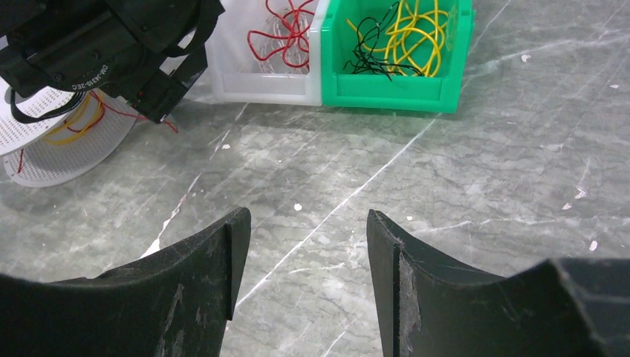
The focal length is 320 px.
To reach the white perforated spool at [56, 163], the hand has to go left.
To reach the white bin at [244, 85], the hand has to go left.
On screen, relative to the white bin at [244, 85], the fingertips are lower.
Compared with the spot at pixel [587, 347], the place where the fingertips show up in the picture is higher.
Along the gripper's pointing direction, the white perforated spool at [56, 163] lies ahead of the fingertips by 18 cm.
